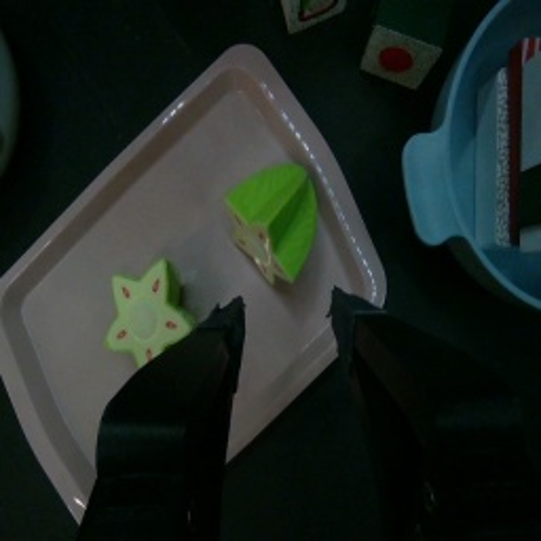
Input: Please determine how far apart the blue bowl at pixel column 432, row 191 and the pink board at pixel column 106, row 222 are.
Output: 18.9 cm.
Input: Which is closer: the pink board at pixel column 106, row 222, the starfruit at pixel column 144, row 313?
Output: The starfruit.
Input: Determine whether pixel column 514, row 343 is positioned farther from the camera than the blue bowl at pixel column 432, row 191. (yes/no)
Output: Yes.
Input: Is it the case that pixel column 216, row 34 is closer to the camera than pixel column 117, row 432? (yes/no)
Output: No.
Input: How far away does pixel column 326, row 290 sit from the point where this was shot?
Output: 20.3 cm.
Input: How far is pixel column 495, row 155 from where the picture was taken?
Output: 17.6 cm.
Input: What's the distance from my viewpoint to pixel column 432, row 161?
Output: 15.2 cm.
